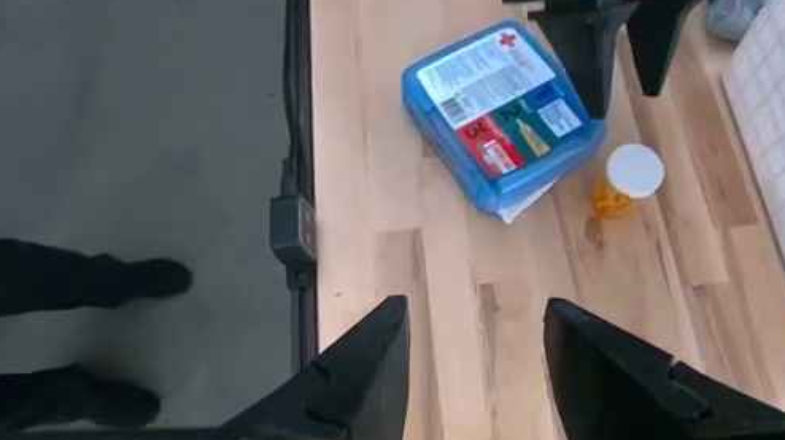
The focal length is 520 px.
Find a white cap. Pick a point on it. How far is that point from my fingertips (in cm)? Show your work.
Where the fingertips would meet: pixel (485, 316), depth ≈ 10.9 cm
White cap: pixel (636, 170), depth ≈ 41.4 cm
Ahead = object depth - fingertip depth = 41.4 - 10.9 = 30.5 cm
Right of the fingertips ≈ 15.1 cm
Down from the fingertips ≈ -6.5 cm
Distance = sqrt(ahead^2 + right^2 + down^2) = sqrt(30.5^2 + 15.1^2 + (-6.5)^2) = 34.6 cm
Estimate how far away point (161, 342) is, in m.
1.232
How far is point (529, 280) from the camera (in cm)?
45.0
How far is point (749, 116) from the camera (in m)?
0.482
